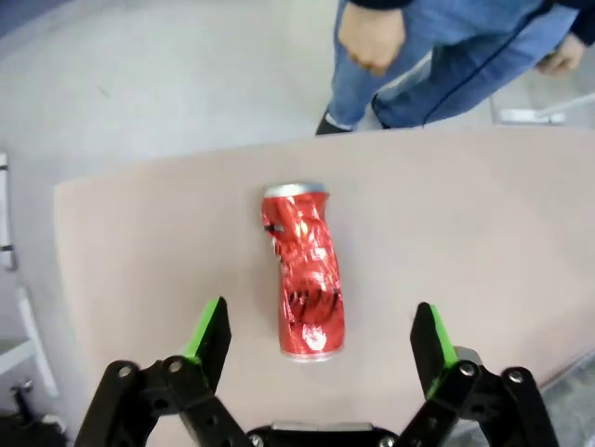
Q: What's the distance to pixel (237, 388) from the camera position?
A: Pixel (237, 388) is at a depth of 280 millimetres.
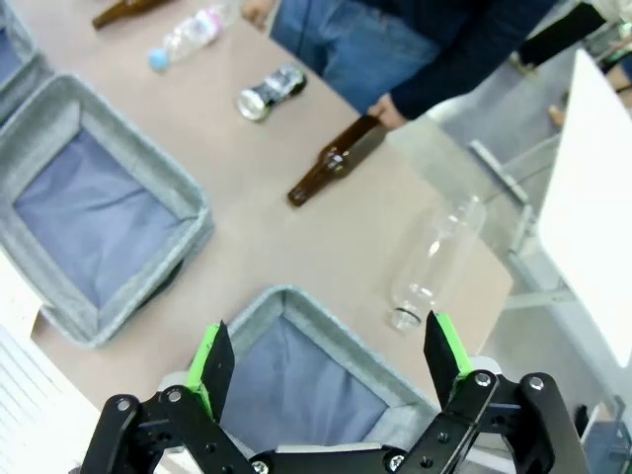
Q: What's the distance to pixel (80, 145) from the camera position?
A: Pixel (80, 145) is at a depth of 417 millimetres.
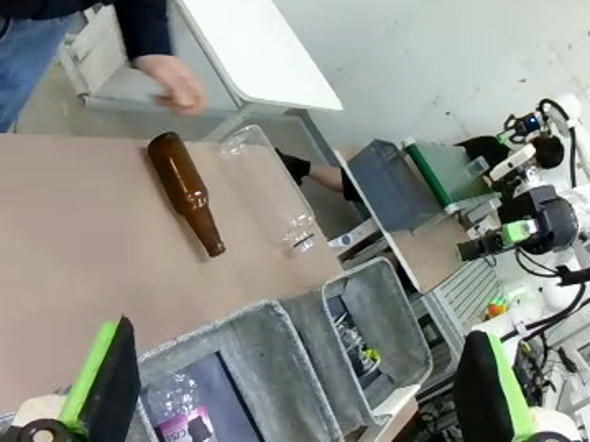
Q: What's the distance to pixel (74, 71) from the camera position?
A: Pixel (74, 71) is at a depth of 2348 millimetres.
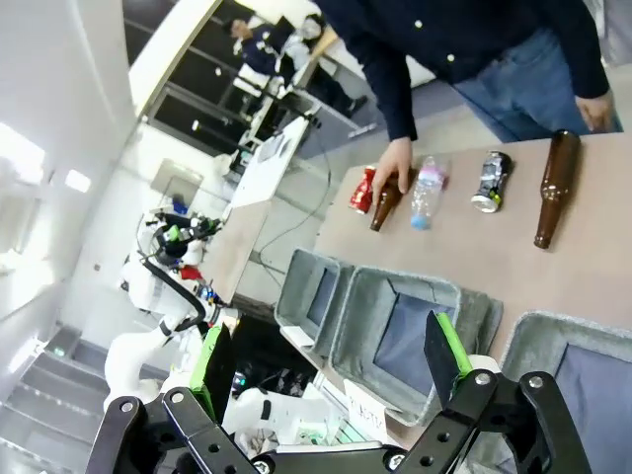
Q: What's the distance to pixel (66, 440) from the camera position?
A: Pixel (66, 440) is at a depth of 2552 millimetres.
